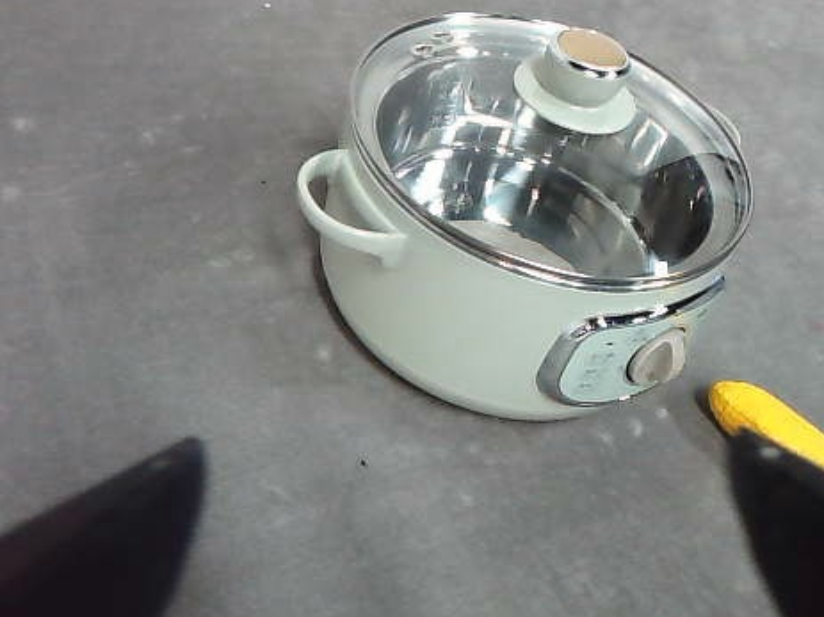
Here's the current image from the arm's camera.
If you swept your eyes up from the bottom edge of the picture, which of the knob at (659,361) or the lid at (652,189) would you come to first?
the knob
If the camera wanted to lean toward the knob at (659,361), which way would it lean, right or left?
right
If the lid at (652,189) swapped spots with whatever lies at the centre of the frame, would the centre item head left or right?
right
